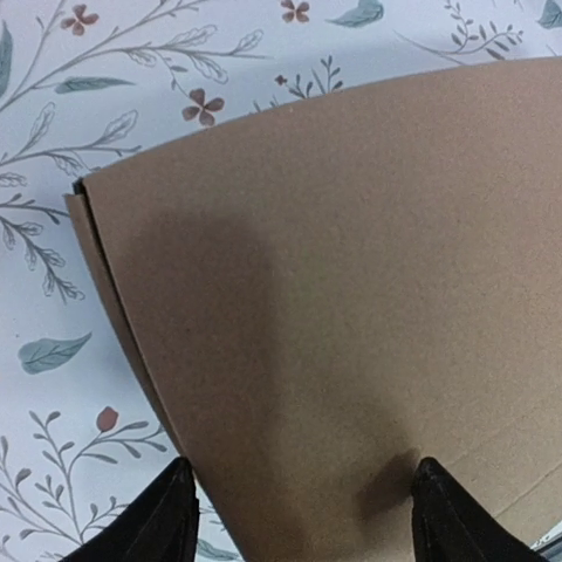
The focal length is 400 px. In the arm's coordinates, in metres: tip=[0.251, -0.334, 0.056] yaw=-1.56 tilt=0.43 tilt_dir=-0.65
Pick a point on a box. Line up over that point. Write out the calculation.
Box: pixel (357, 281)
Going straight down, the gripper lands at: (304, 481)
Gap right in the image ≈ 0.018 m
Gap up in the image ≈ 0.050 m
Image right, in the arm's axes = (cos(yaw), sin(yaw)) = (cos(-1.56), sin(-1.56)) = (0.011, -1.000)
Image up, in the arm's axes = (-sin(yaw), cos(yaw)) = (1.000, 0.011)
Move = gap right * image right + gap up * image up = 0.018 * (0.011, -1.000) + 0.050 * (1.000, 0.011) = (0.050, -0.017) m
New position = tip + move = (0.251, -0.334) + (0.050, -0.017) = (0.301, -0.351) m
Distance to move = sqrt(0.050^2 + (-0.017)^2) = 0.053 m
Lined up to begin with (within 0.02 m)? 0.053 >= 0.02, so no
